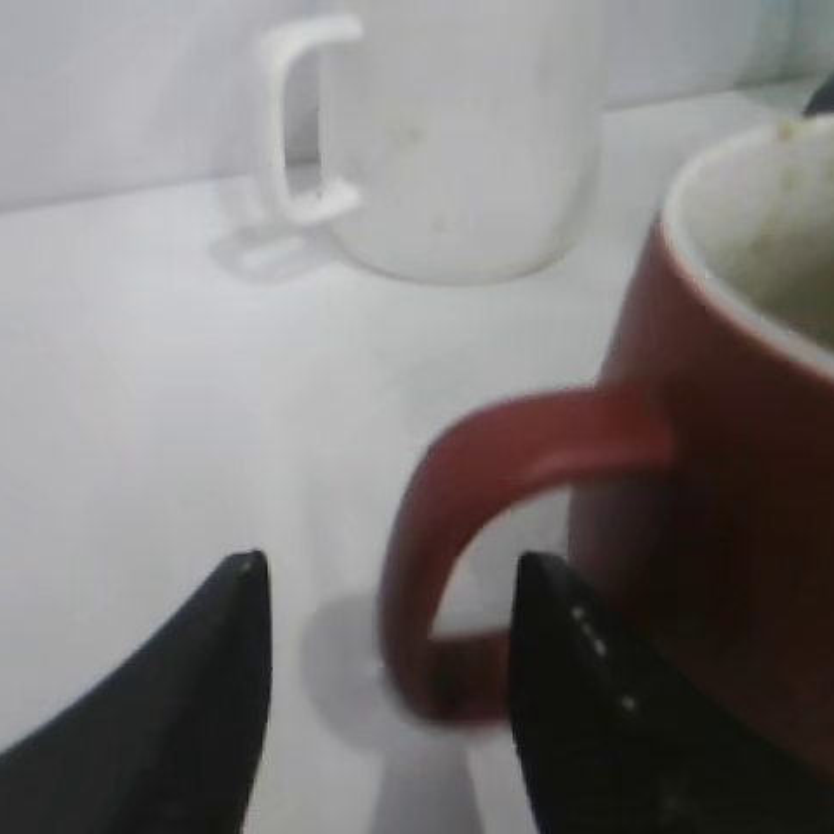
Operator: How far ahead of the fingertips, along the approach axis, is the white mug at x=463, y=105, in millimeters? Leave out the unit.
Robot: 141
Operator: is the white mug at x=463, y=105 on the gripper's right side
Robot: yep
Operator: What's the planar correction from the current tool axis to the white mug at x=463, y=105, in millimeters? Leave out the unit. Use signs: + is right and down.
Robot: (+20, -64)
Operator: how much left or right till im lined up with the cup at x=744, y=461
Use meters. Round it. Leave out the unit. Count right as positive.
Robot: +0.04
